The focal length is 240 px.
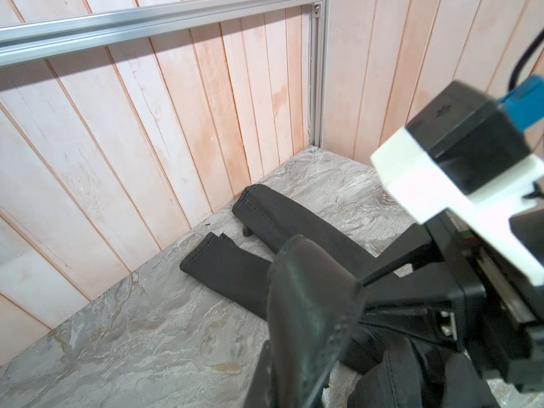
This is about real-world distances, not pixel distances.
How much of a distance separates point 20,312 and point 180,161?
330mm

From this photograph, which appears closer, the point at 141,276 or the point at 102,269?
the point at 102,269

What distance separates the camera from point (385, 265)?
15.6 centimetres

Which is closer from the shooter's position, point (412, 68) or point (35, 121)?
point (35, 121)

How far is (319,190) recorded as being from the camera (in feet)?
2.032

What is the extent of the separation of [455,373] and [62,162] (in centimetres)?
60.0

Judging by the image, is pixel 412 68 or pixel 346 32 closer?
pixel 412 68

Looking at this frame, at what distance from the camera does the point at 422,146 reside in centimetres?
9.6

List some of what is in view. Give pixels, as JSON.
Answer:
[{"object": "belt", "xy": [302, 325]}]

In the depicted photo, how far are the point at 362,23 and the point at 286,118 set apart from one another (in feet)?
0.870

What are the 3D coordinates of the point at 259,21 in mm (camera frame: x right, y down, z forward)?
(-24, -353, 509)

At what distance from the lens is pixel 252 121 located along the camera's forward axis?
591mm

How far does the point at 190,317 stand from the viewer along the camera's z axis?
0.415 meters

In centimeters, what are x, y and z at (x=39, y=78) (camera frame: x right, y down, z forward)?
(-28.9, -14.6, 31.7)

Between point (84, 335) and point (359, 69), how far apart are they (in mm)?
777

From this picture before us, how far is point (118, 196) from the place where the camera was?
0.430 meters

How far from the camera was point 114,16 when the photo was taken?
0.323 m

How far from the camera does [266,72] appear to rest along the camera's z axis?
22.40 inches
